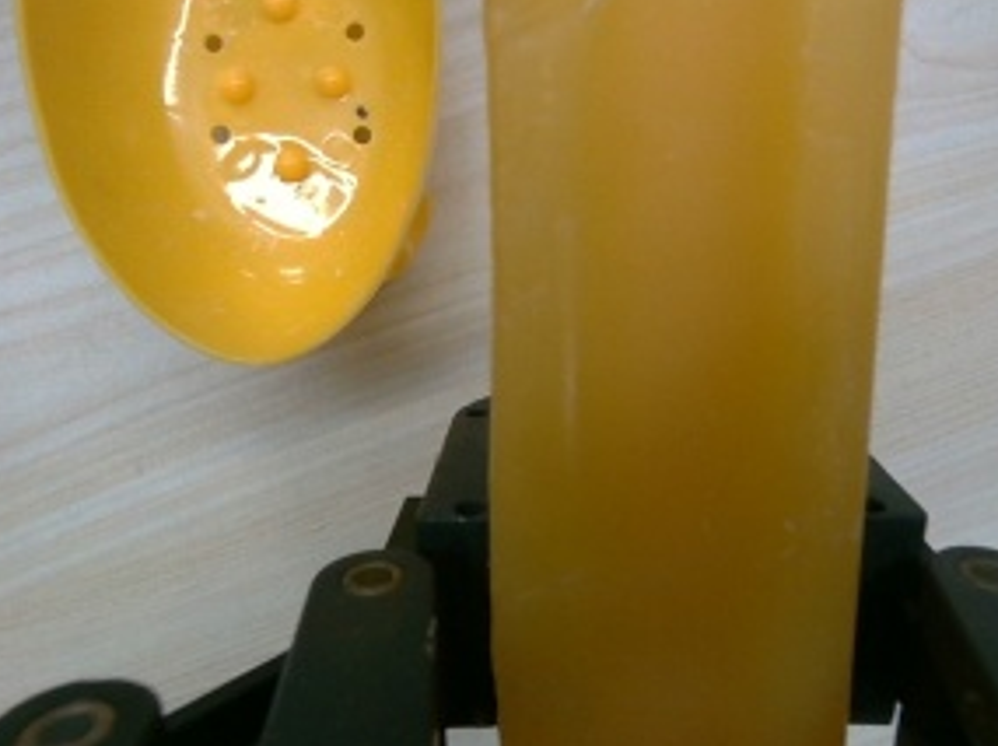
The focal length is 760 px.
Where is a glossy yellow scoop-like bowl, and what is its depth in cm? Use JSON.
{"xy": [232, 92], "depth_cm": 16.0}
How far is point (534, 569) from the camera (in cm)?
6.8
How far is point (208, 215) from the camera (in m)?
0.158
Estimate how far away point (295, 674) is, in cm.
6.1
